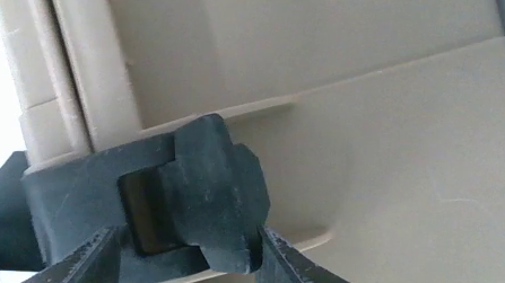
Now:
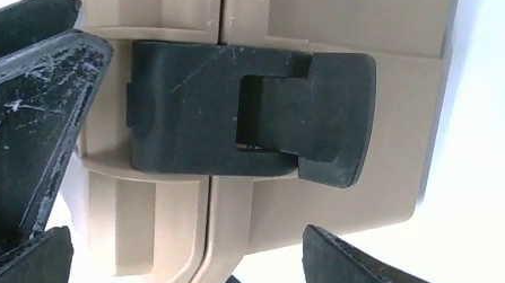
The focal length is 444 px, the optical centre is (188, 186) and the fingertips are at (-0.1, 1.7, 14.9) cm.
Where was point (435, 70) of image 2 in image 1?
[493, 53]
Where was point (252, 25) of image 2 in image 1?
[118, 126]
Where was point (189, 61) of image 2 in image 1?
[62, 182]
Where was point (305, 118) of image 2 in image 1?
[189, 203]
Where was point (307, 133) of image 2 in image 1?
[196, 219]
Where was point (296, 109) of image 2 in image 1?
[180, 195]
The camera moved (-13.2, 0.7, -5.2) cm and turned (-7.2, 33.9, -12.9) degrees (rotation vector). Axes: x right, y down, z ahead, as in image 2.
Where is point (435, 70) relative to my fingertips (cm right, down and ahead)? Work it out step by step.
Match in image 1: (493, 53)
Lens distortion: small
With the camera's turn undone = (493, 53) rotated by (7.2, -33.9, 12.9) degrees = (221, 55)
Shift in x = 221 - 435 = -214 px
Pixels from centre = 221 - 188 = 33 px
Depth = (focal length × move right - pixels from centre × move ahead) / shift = (444 × (-13.2) - 33 × (-5.2)) / (-214) = (-5860.8 - (-171.6)) / (-214) = -5689.2 / (-214) = 26.6 cm
Right of the camera ≈ 15.0 cm
Down from the camera ≈ -7.1 cm
From the fingertips = (right, down, depth) - fingertips = (15.0, -7.1, 26.6) - (-0.1, 1.7, 14.9) = (15.1, -8.8, 11.7) cm
Would closing now pinch that exact spot? no
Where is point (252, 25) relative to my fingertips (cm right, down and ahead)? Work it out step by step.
Match in image 1: (118, 126)
Lens distortion: small
With the camera's turn undone = (118, 126) rotated by (7.2, -33.9, 12.9) degrees = (-198, -21)
Shift in x = -198 - 252 = -450 px
Pixels from centre = -198 - 188 = -386 px
Depth = (focal length × move right - pixels from centre × move ahead) / shift = (444 × (-13.2) - (-386) × (-5.2)) / (-450) = (-5860.8 - 2007.2) / (-450) = -7868 / (-450) = 17.5 cm
Right of the camera = (x - centre x) × depth / focal length = (252 - 188) × 17.5 / 444 = 2.5 cm
Down from the camera = (y - centre y) × depth / focal length = (25 - 186) × 17.5 / 444 = -6.3 cm
From the fingertips = (right, down, depth) - fingertips = (2.5, -6.3, 17.5) - (-0.1, 1.7, 14.9) = (2.6, -8.0, 2.6) cm
Would closing now pinch that exact spot? no
